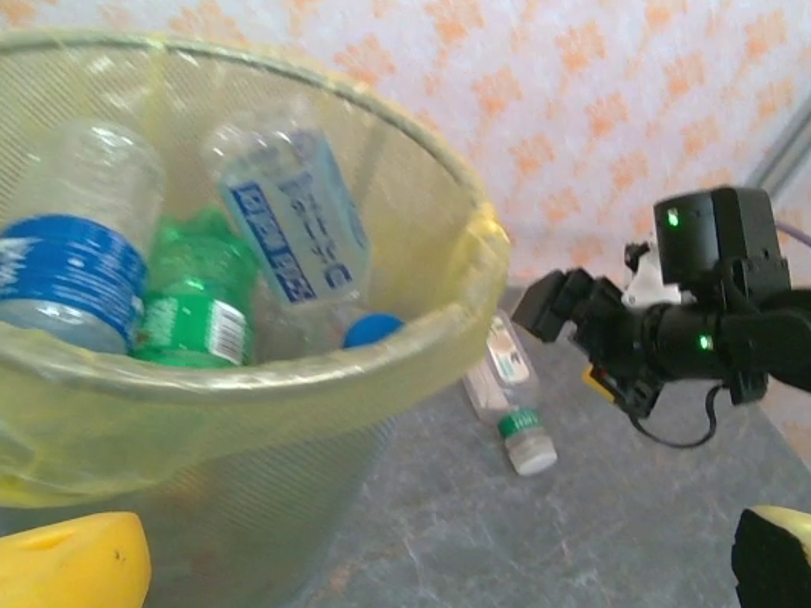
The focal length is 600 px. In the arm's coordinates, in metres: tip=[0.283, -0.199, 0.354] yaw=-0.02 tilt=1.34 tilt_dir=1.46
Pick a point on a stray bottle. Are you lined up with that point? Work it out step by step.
Stray bottle: pixel (66, 259)
Going straight down, the gripper lands: below the image
Offset right in the image ≈ -0.127 m
Offset up in the image ≈ 0.153 m
Image right, in the arm's axes = (cos(yaw), sin(yaw)) = (cos(-0.02), sin(-0.02)) = (1.000, -0.020)
Image up, in the arm's axes = (-sin(yaw), cos(yaw)) = (0.020, 1.000)
Move = offset right * image right + offset up * image up = -0.127 * (1.000, -0.020) + 0.153 * (0.020, 1.000) = (-0.124, 0.156) m
New position = tip + move = (0.283, -0.199) + (-0.124, 0.156) = (0.159, -0.043) m
Length of the move = sqrt((-0.124)^2 + 0.156^2) = 0.199 m
Lined up (within 0.02 m)? 0.199 >= 0.02, so no
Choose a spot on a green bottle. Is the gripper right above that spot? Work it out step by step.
Green bottle: pixel (196, 325)
Going straight down, the gripper lands: below the image
Offset right in the image ≈ -0.075 m
Offset up in the image ≈ 0.167 m
Image right, in the arm's axes = (cos(yaw), sin(yaw)) = (cos(-0.02), sin(-0.02)) = (1.000, -0.020)
Image up, in the arm's axes = (-sin(yaw), cos(yaw)) = (0.020, 1.000)
Move = offset right * image right + offset up * image up = -0.075 * (1.000, -0.020) + 0.167 * (0.020, 1.000) = (-0.072, 0.169) m
New position = tip + move = (0.283, -0.199) + (-0.072, 0.169) = (0.211, -0.030) m
Length of the move = sqrt((-0.072)^2 + 0.169^2) = 0.184 m
Lined up (within 0.02 m)? 0.184 >= 0.02, so no
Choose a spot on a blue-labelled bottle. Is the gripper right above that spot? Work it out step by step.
Blue-labelled bottle: pixel (271, 163)
Going straight down, the gripper lands: below the image
Offset right in the image ≈ -0.061 m
Offset up in the image ≈ 0.223 m
Image right, in the arm's axes = (cos(yaw), sin(yaw)) = (cos(-0.02), sin(-0.02)) = (1.000, -0.020)
Image up, in the arm's axes = (-sin(yaw), cos(yaw)) = (0.020, 1.000)
Move = offset right * image right + offset up * image up = -0.061 * (1.000, -0.020) + 0.223 * (0.020, 1.000) = (-0.057, 0.224) m
New position = tip + move = (0.283, -0.199) + (-0.057, 0.224) = (0.226, 0.025) m
Length of the move = sqrt((-0.057)^2 + 0.224^2) = 0.231 m
Lined up (within 0.02 m)? 0.231 >= 0.02, so no
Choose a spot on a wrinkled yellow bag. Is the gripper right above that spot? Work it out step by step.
Wrinkled yellow bag: pixel (54, 423)
Going straight down, the gripper lands: below the image
Offset right in the image ≈ -0.093 m
Offset up in the image ≈ 0.070 m
Image right, in the arm's axes = (cos(yaw), sin(yaw)) = (cos(-0.02), sin(-0.02)) = (1.000, -0.020)
Image up, in the arm's axes = (-sin(yaw), cos(yaw)) = (0.020, 1.000)
Move = offset right * image right + offset up * image up = -0.093 * (1.000, -0.020) + 0.070 * (0.020, 1.000) = (-0.092, 0.072) m
New position = tip + move = (0.283, -0.199) + (-0.092, 0.072) = (0.191, -0.127) m
Length of the move = sqrt((-0.092)^2 + 0.072^2) = 0.117 m
Lined up (within 0.02 m)? 0.117 >= 0.02, so no
